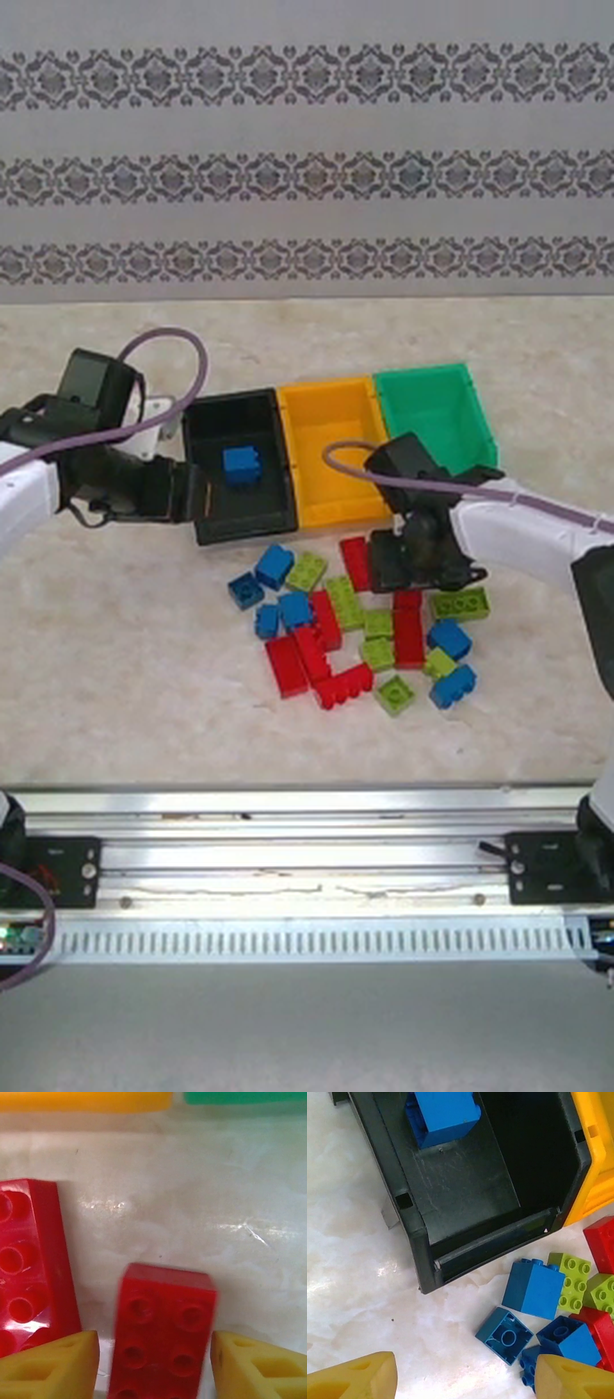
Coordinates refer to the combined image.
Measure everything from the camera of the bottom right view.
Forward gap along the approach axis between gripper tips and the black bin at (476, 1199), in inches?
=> Along the gripper's pointing direction, the black bin at (476, 1199) lies ahead of the fingertips by 6.2 inches.
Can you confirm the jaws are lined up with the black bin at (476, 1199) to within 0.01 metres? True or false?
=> False
